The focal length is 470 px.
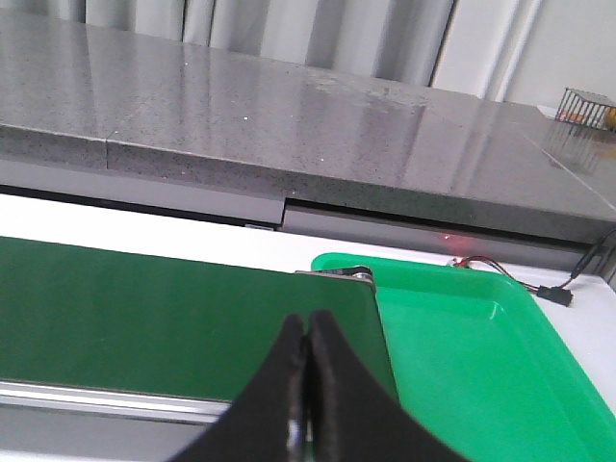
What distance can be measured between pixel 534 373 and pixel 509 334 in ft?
0.185

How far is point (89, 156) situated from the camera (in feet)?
1.867

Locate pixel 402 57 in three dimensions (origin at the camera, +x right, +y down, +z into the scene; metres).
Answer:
(0.232, -0.385, 1.127)

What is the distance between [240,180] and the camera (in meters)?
0.592

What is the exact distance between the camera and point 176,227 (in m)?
0.598

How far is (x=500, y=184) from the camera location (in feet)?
2.216

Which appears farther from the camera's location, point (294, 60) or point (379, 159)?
point (294, 60)

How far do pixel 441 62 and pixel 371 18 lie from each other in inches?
8.09

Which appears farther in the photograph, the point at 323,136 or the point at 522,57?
the point at 522,57

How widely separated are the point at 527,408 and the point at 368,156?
1.217 ft

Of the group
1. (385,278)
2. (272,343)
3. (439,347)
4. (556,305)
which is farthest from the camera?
(556,305)

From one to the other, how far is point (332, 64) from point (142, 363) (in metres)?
0.929

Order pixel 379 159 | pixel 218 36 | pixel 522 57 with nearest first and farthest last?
pixel 379 159
pixel 218 36
pixel 522 57

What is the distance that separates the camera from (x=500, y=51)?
1.114 m

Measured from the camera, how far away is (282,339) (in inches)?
3.80

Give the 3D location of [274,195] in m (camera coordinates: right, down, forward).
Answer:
(-0.038, -0.031, 0.605)

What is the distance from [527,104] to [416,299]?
851 mm

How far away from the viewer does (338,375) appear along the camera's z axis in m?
0.082

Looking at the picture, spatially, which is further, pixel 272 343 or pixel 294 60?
pixel 294 60

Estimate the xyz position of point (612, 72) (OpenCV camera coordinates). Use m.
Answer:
(0.745, -0.357, 1.156)

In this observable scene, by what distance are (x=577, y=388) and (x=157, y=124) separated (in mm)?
562

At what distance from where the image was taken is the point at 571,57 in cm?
113.4

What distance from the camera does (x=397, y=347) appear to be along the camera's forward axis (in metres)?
0.481
